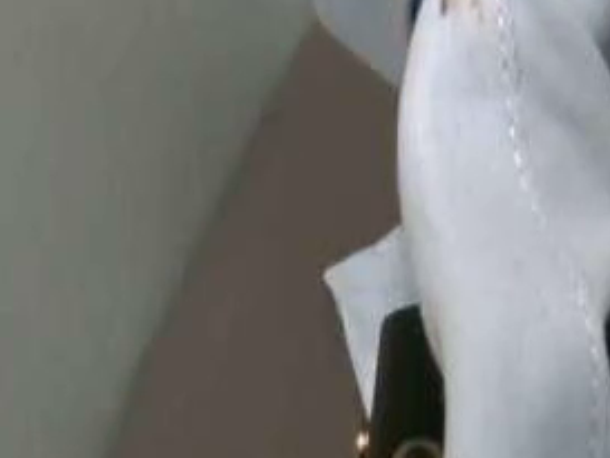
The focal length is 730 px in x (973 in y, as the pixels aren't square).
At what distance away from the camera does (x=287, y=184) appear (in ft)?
2.357

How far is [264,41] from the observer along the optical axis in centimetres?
81.6

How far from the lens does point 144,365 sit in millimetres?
653

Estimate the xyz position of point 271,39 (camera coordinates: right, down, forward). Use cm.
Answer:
(-3.2, -15.3, 82.3)

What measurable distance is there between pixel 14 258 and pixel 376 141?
312mm

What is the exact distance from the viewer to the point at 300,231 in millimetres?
674

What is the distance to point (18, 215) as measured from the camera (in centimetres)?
57.5

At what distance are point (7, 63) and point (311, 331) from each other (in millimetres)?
266

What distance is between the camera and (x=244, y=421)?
22.66 inches

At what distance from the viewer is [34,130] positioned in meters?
0.592

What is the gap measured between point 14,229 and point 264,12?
0.345 m

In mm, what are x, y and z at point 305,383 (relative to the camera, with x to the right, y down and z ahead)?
(2, 91, 573)

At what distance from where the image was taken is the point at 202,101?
29.15 inches

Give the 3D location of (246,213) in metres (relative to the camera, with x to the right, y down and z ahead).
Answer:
(-0.052, -0.010, 0.716)

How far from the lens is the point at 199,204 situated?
0.729m
